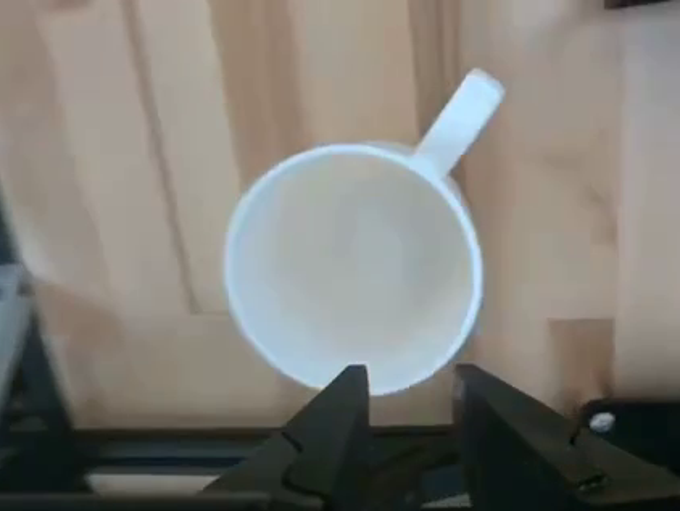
Prompt: Swinging the camera to the right, is the handle lost from view later or earlier than the middle of the current shot?
Response: later

Prompt: If y increases upward from the bottom of the image, is the y of the white mug minus the y of the handle negative or positive?
Response: negative

Prompt: If the left half of the photo were blacked out, could you still see the handle?
Response: yes

